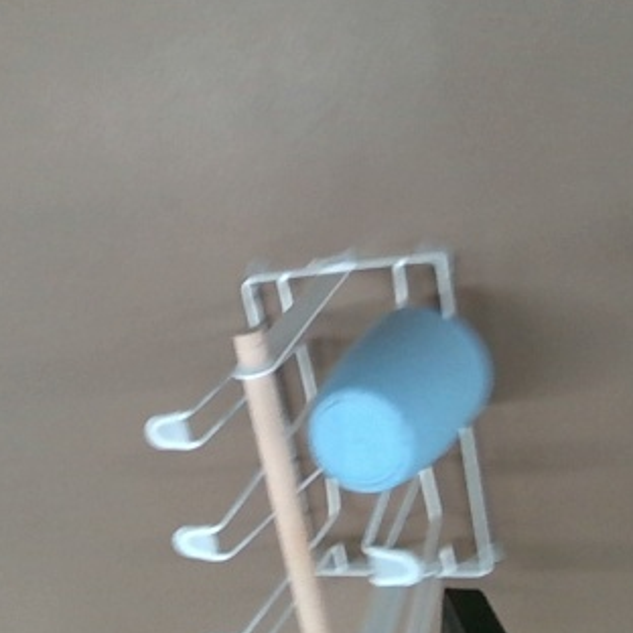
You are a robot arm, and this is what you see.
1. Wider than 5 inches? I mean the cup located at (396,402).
no
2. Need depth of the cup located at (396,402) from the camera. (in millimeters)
356
